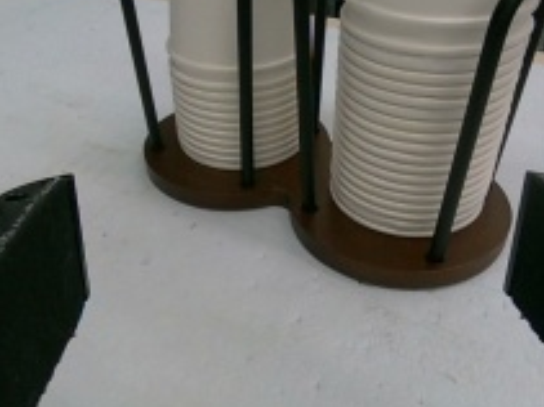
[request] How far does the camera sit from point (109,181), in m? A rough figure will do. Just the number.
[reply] 0.32
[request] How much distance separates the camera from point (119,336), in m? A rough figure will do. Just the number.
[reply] 0.23
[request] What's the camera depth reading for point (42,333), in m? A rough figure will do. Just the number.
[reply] 0.09
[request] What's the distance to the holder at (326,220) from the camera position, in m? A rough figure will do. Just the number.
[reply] 0.27
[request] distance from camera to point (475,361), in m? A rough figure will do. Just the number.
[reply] 0.22
